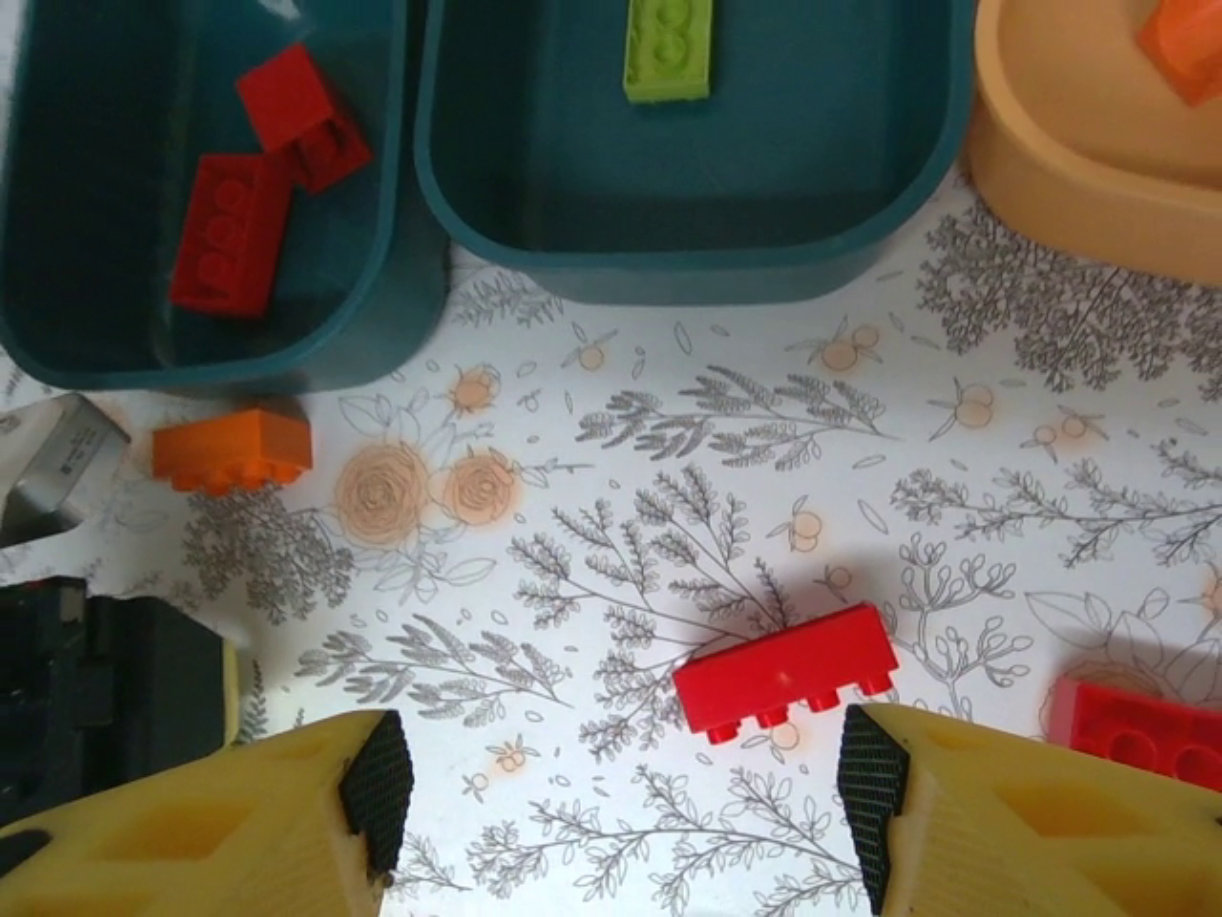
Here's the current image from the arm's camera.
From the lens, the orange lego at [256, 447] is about 271 millimeters away.
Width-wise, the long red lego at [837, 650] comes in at 20 millimeters.
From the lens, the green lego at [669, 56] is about 278 millimeters away.
